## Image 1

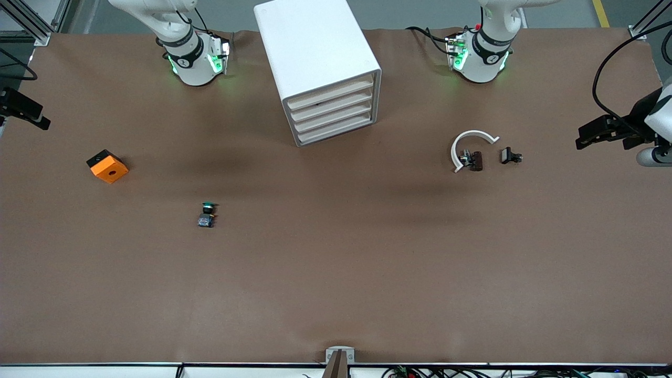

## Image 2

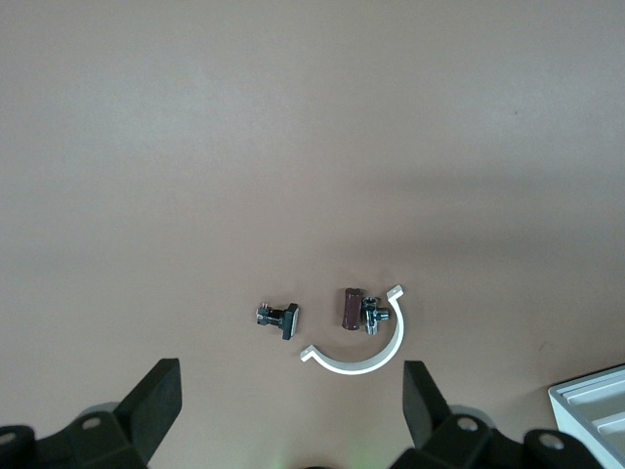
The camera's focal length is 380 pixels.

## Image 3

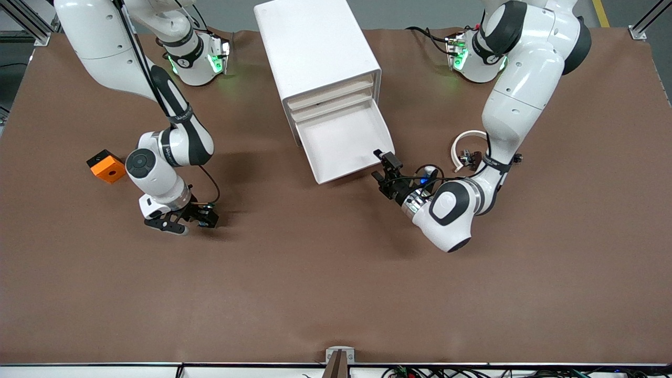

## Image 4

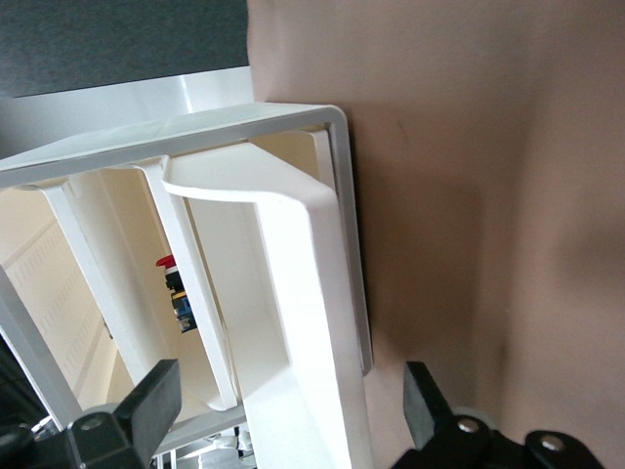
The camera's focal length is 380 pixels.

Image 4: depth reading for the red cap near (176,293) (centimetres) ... 36.0
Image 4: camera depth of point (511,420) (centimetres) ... 19.9
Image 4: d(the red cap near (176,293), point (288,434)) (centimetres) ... 16.7
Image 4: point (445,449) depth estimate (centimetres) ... 9.6
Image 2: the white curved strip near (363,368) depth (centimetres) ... 61.9
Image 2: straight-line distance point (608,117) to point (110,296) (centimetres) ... 80.3
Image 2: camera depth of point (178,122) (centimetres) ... 54.4
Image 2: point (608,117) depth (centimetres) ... 54.0
